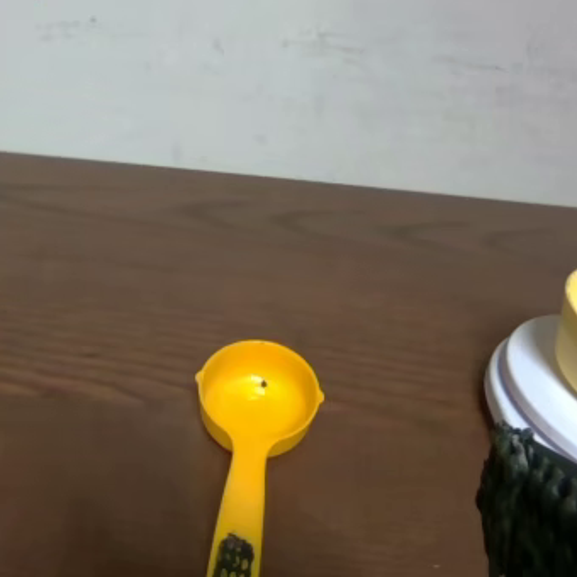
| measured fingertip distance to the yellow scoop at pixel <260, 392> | 9.0 inches |
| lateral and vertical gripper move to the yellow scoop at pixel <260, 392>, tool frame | 0.8 inches right, 5.2 inches down |
